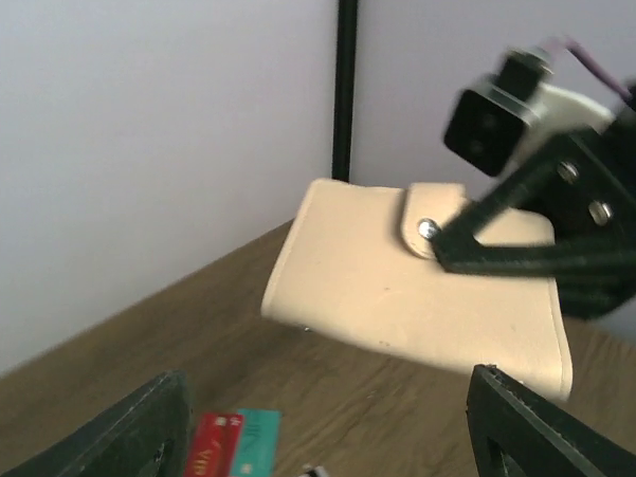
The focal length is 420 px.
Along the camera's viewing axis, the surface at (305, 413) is 514 millimeters out.
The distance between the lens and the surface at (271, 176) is 811 millimeters.
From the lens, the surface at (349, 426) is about 498 millimeters away.
